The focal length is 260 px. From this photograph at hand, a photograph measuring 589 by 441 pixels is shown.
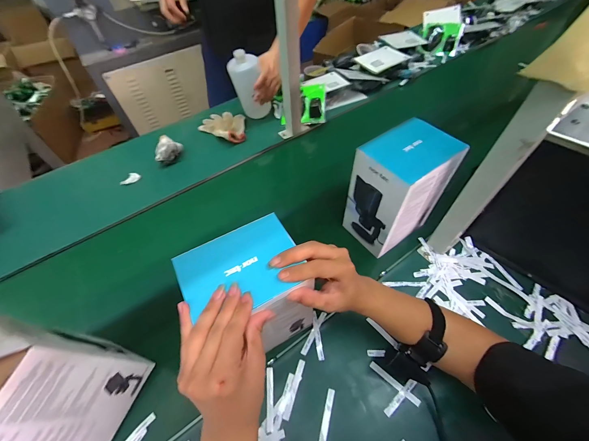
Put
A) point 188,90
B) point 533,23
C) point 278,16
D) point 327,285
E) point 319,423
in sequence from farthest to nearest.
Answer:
1. point 188,90
2. point 533,23
3. point 278,16
4. point 319,423
5. point 327,285

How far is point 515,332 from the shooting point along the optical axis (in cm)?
47.5

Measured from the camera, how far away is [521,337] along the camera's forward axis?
0.470 meters

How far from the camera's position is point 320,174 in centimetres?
97.9

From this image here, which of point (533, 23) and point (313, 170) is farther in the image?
point (533, 23)

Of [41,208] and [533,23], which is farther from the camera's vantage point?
[533,23]

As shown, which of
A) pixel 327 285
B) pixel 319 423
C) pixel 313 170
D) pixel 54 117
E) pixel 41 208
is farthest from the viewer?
pixel 54 117

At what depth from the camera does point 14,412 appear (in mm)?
272

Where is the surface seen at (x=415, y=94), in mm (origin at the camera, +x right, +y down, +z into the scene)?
(478, -496, 1031)

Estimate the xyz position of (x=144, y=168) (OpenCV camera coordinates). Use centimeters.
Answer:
(-45.5, -15.8, 79.4)

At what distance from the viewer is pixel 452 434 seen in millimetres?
386

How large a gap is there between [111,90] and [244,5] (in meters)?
1.029

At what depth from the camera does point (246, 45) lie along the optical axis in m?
1.002

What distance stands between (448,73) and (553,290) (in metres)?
0.834

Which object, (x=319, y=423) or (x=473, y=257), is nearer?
(x=319, y=423)

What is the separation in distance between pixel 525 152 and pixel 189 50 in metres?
1.720

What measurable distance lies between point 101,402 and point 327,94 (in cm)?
97.3

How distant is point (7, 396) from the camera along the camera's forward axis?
0.263 meters

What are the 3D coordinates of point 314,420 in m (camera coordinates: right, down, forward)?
(0.031, 0.320, 0.417)

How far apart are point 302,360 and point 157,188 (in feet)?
2.024

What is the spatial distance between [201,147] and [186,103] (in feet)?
3.589

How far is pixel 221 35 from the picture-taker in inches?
40.14

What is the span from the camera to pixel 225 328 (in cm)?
27.2
